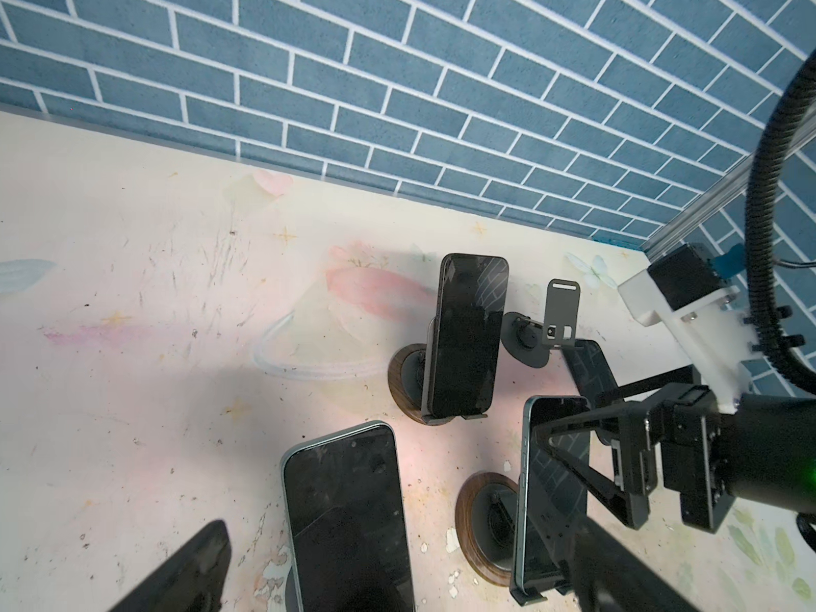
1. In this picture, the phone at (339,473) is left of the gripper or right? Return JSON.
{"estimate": "left"}
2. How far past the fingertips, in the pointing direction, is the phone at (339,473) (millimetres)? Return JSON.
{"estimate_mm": 85}
